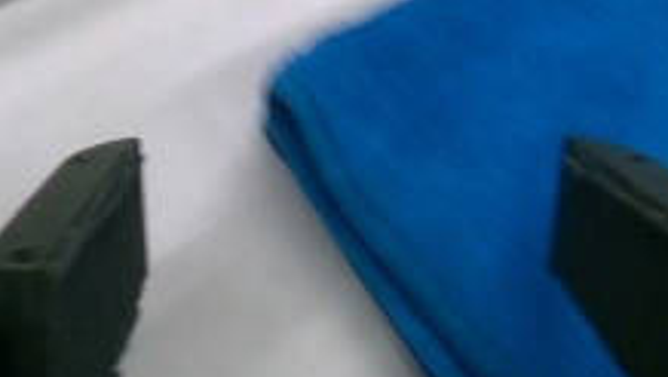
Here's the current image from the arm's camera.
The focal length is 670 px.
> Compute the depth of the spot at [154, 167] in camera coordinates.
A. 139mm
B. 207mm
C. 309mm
A
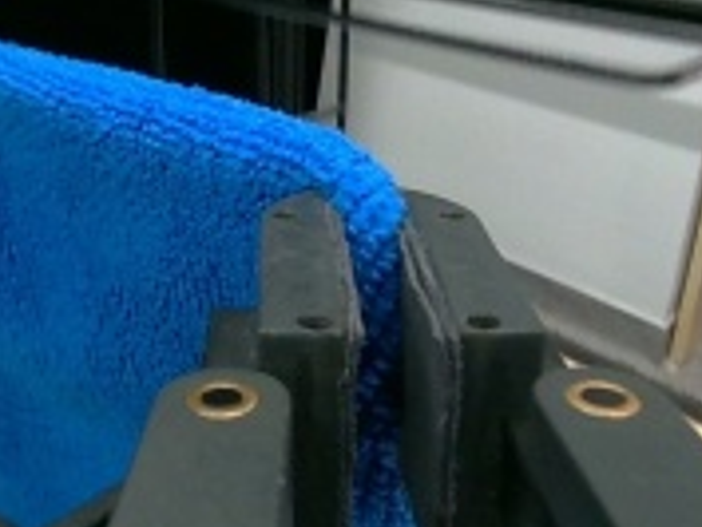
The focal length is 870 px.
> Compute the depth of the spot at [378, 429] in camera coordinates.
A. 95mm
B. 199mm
A
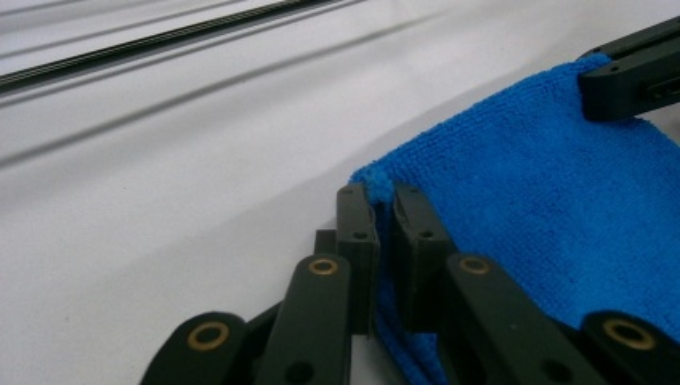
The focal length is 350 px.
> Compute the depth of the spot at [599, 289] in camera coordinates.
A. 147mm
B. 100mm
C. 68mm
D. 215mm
B
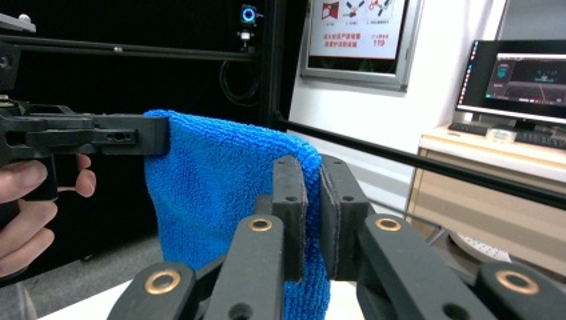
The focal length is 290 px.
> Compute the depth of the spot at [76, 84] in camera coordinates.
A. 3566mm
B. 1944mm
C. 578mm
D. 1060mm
D
